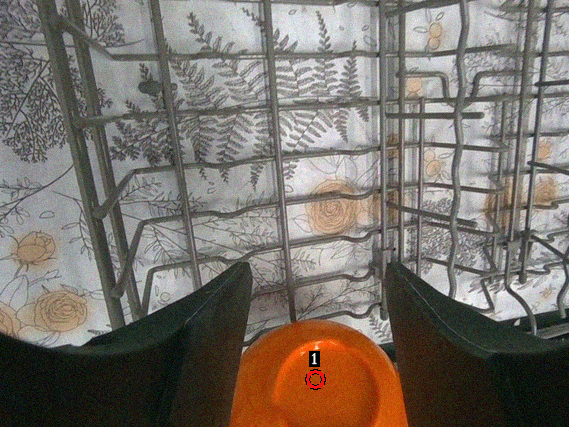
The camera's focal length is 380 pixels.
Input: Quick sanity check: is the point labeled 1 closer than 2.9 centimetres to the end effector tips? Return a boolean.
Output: false
